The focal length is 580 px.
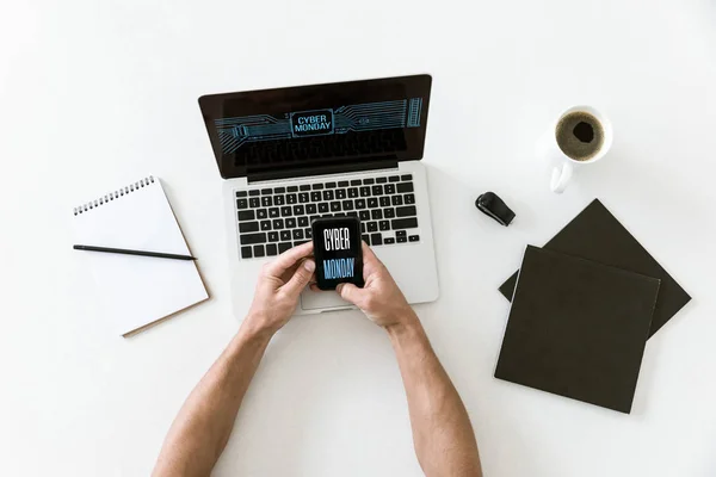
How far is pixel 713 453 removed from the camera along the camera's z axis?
104cm

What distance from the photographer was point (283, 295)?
1013 mm

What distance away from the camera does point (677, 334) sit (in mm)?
1066

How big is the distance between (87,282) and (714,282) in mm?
1175

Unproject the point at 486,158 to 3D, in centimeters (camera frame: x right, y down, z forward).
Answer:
(25, -16, 113)

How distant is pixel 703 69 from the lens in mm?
1133

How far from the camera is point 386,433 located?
41.4 inches

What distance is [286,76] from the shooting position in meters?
1.16

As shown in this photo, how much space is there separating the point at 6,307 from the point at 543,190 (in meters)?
1.05

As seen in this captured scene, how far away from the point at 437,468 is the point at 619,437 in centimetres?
34

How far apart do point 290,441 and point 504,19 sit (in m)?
0.91

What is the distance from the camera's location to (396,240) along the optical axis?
1.08 meters

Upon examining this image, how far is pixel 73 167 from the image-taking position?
114 centimetres

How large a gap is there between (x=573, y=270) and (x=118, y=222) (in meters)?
0.86

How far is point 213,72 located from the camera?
1.16m

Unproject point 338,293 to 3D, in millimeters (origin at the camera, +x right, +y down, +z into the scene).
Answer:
(-36, 101, 1060)

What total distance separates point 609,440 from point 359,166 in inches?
26.3

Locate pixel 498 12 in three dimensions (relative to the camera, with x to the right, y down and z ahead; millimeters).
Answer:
(278, -449, 1158)
